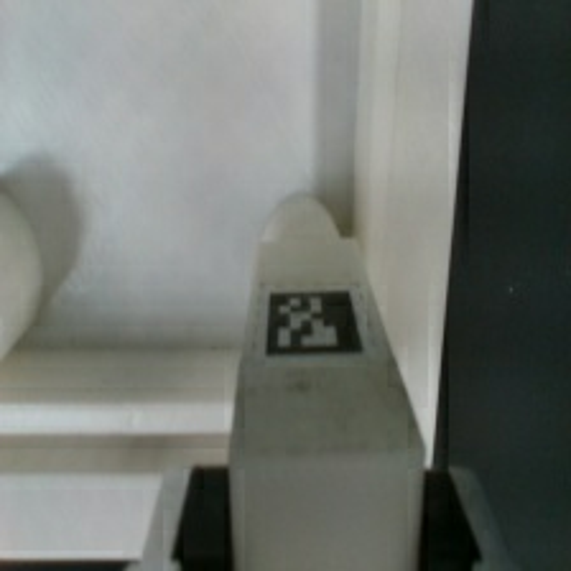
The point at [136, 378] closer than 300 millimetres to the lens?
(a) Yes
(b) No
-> (a) Yes
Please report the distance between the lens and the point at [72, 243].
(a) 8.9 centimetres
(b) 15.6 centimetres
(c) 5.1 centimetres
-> (b) 15.6 centimetres
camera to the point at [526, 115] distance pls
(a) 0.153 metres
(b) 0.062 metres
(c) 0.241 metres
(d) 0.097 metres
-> (a) 0.153 metres
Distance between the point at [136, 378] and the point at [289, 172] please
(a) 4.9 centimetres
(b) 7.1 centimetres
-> (b) 7.1 centimetres
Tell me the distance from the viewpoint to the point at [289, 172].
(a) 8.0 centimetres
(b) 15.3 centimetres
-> (b) 15.3 centimetres
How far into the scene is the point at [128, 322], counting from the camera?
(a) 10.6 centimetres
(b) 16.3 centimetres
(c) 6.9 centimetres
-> (b) 16.3 centimetres
